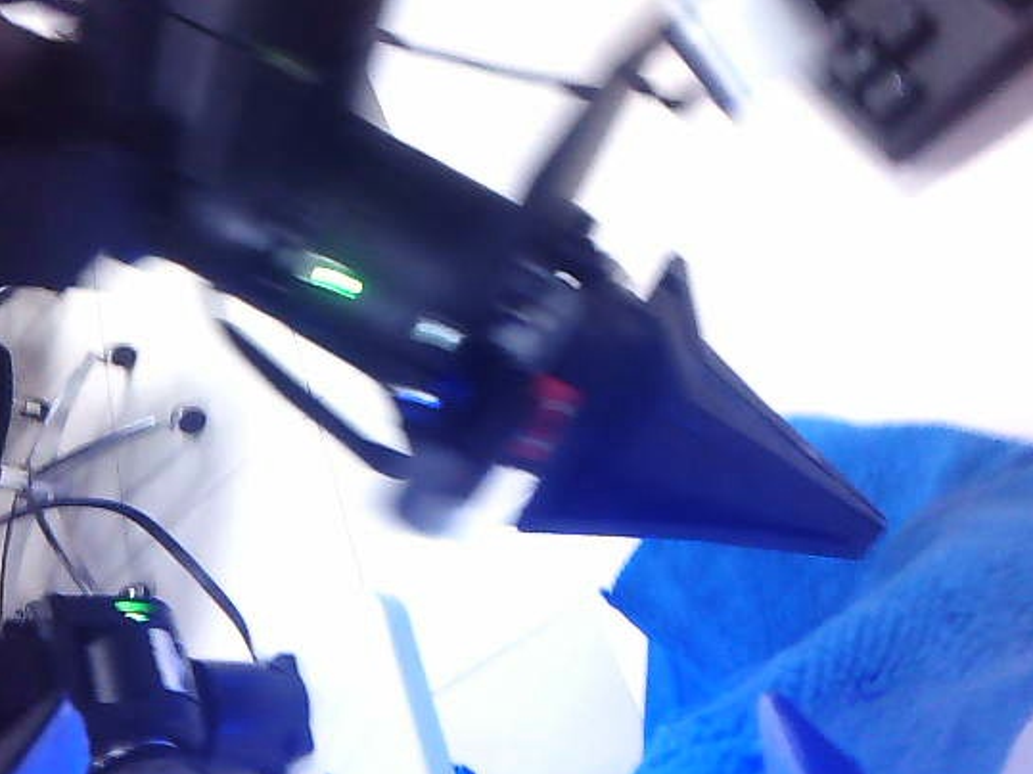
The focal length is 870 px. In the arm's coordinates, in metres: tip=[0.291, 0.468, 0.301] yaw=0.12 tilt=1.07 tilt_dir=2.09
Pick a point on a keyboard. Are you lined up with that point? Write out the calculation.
Keyboard: pixel (890, 2)
Going straight down, the gripper lands at: (928, 727)
Gap right in the picture ≈ 0.034 m (measured in the arm's xy plane; from this camera angle, the point appears left of the landing spot)
Gap up in the picture ≈ 0.261 m
Picture right, in the arm's axes = (cos(yaw), sin(yaw)) = (cos(0.12), sin(0.12)) = (0.993, 0.120)
Picture up, in the arm's axes = (-sin(yaw), cos(yaw)) = (-0.120, 0.993)
Move = gap right × picture right + gap up × picture up = 0.034 × (0.993, 0.120) + 0.261 × (-0.120, 0.993) = (0.002, 0.263) m
New position = tip + move = (0.291, 0.468) + (0.002, 0.263) = (0.293, 0.731) m
Length of the move = √(0.002² + 0.263²) = 0.263 m
Lined up (within 0.02 m)? 0.263 ≥ 0.02, so no
